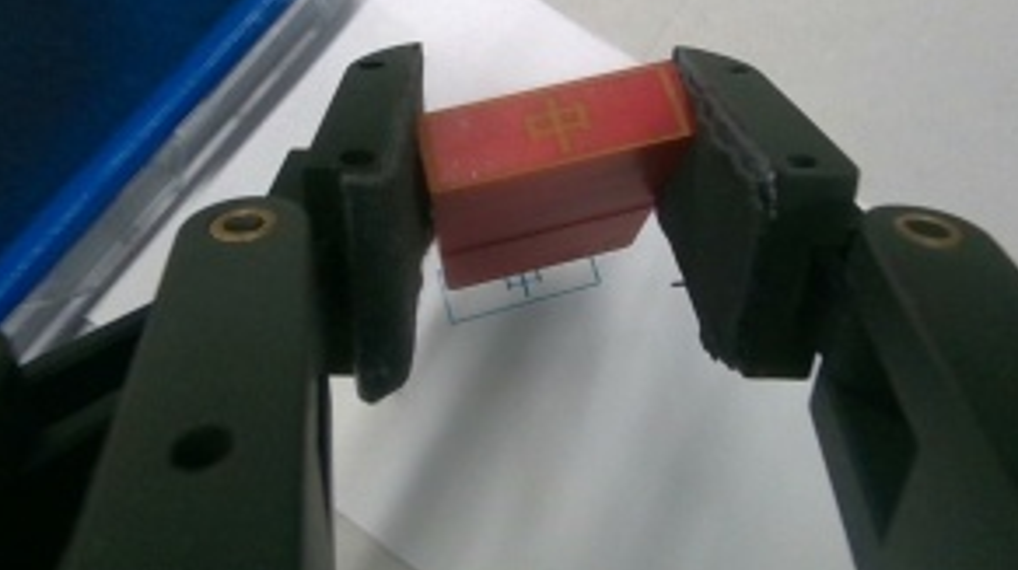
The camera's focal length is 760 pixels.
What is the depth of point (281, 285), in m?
0.065
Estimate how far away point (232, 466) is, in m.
0.049
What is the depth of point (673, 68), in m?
0.088
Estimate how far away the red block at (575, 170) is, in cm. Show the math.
Real span: about 2.9 cm
Opposite edges: (433, 202), (683, 147)
Apparent span = sqrt((683 - 433)^2 + (202 - 147)^2) = 256 px
Distance = focal length * real span / apparent span = 760 * 2.9 / 256 = 8.6 cm
